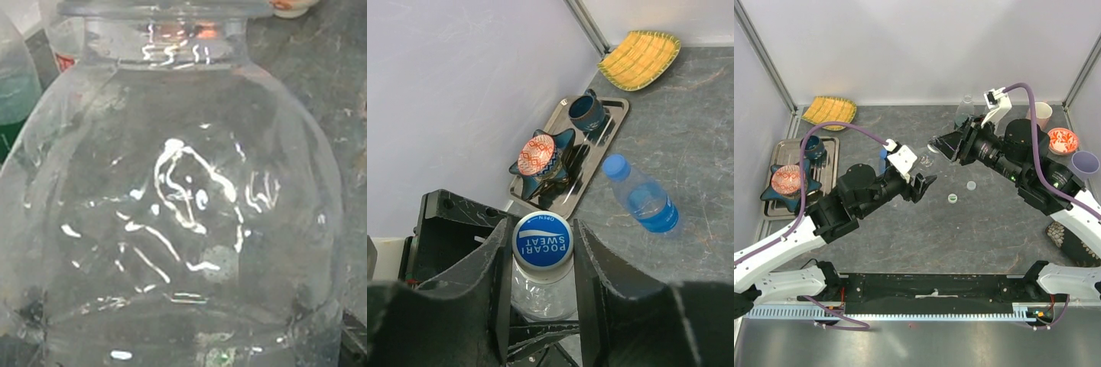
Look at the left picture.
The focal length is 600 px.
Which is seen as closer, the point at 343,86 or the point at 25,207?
the point at 25,207

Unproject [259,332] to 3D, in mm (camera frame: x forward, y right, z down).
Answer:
(77, 10, 20)

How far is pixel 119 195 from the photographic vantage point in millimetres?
76

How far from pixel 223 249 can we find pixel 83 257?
0.02 meters

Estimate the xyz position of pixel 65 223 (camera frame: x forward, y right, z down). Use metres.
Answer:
(0.077, -0.015, 0.005)

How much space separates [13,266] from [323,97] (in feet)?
1.95

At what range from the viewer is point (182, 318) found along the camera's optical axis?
74 mm

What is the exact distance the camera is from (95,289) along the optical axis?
7.5 cm

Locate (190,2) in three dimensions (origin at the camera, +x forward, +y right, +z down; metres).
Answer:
(0.081, 0.001, -0.024)

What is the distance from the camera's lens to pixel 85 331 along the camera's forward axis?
76mm

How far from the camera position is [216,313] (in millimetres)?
75

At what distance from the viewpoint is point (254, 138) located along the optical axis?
83mm

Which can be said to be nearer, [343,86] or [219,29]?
[219,29]

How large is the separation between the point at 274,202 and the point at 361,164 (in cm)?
52.4

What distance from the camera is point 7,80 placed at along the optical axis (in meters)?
0.49

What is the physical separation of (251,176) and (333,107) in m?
0.57

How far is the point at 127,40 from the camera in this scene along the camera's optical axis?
84mm

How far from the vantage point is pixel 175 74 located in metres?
0.08

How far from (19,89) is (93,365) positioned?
1.497 feet

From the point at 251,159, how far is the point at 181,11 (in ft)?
0.07

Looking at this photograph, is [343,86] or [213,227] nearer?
[213,227]
